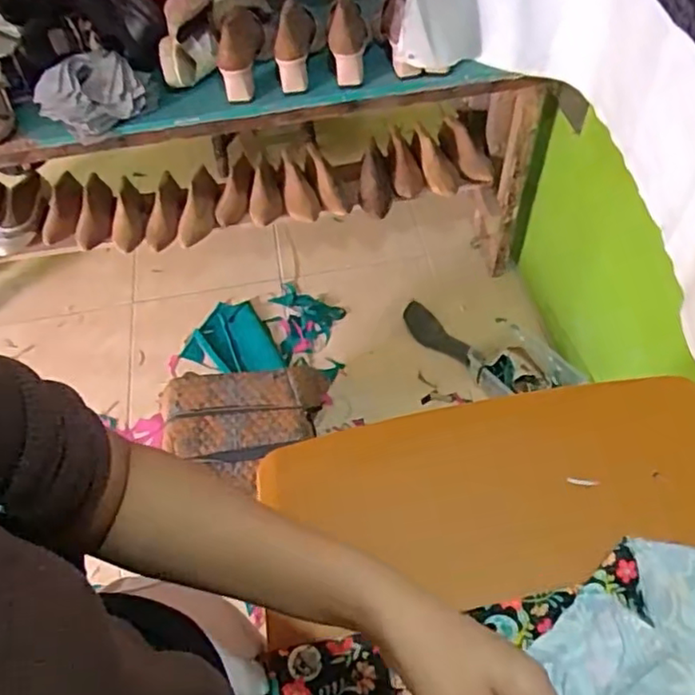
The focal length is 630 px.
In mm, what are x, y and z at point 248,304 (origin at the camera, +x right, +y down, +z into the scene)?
(-252, -109, 1618)

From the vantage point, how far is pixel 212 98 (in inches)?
44.67

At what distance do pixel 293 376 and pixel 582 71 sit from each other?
75.2cm

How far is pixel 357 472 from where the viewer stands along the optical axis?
0.635 meters

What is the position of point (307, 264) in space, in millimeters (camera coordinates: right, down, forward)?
(-105, -223, 1690)

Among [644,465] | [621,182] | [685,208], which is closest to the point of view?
[644,465]

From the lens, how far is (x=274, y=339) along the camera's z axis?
5.089 feet

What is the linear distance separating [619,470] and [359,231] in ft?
4.153

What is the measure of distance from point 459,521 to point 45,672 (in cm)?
45.5

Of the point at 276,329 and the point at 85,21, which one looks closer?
the point at 85,21

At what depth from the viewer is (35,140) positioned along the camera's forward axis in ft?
3.662

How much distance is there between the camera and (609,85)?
107.6 cm

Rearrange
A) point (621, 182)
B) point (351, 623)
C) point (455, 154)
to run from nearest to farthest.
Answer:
point (351, 623) → point (621, 182) → point (455, 154)

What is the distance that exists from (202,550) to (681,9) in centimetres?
86.9

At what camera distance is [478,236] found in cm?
165.5

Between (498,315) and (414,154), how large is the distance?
1.435 feet

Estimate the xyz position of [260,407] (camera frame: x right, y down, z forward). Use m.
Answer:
(-0.160, 0.109, 1.158)

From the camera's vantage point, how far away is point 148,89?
1.141 meters

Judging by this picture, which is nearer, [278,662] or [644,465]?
[278,662]

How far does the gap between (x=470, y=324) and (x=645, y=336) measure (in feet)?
1.273

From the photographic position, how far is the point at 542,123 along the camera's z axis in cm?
125.9

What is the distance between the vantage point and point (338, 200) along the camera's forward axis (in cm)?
146.0

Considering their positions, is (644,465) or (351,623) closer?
(351,623)
